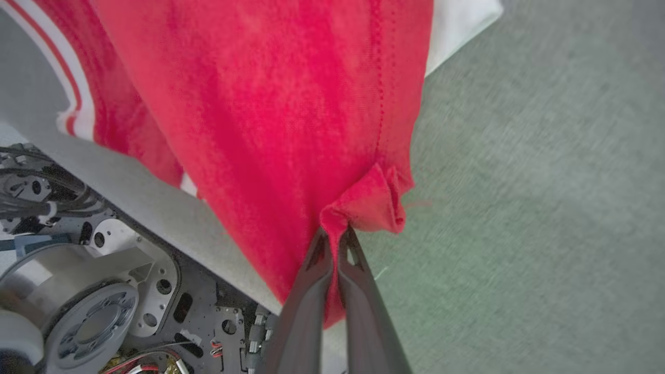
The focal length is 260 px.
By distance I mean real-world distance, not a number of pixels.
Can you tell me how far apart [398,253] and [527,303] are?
7.2 cm

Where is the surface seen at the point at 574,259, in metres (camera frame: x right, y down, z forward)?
(0.122, 0.037, 0.122)

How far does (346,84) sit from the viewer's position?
107 mm

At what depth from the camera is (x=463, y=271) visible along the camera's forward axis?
13.2 cm

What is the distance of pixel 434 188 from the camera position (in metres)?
0.125

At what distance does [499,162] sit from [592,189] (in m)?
0.048

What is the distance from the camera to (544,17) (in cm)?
10.9

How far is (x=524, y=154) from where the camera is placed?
0.118 meters

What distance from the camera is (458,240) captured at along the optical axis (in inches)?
5.09

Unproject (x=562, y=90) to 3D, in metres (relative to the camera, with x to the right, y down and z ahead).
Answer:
(0.107, -0.044, 0.113)

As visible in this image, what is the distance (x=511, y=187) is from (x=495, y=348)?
9.1 cm

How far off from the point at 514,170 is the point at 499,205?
0.060 feet

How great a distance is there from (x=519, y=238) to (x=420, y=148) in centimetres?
6.7

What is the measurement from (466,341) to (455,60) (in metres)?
0.141

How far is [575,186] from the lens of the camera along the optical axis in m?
0.118

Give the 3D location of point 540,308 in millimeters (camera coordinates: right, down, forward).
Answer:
(110, 64, 129)

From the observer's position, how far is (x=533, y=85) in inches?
4.47

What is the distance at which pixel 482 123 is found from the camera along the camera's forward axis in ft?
0.385
